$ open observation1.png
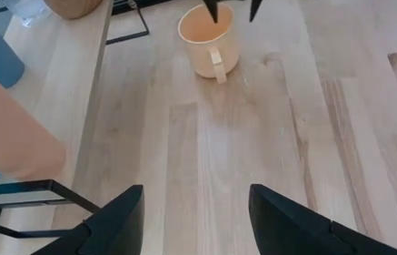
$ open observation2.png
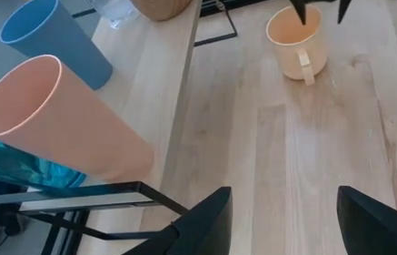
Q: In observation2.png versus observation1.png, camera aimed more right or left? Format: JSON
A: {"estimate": "left"}
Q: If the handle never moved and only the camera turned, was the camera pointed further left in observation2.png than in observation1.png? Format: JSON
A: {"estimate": "yes"}
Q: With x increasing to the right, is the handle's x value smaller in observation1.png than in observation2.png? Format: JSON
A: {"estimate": "yes"}
